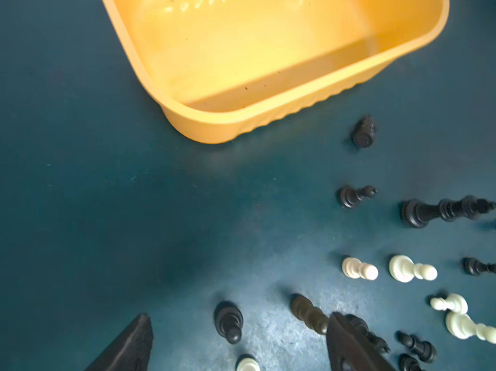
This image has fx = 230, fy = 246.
Right now, the black pawn near 408,363 is 18.2 cm from the gripper tips.
The axial distance from the jaws to the small cream pawn near 357,269 is 8.0 cm.
The lateral correction needed for the small cream pawn near 357,269 is to the right.
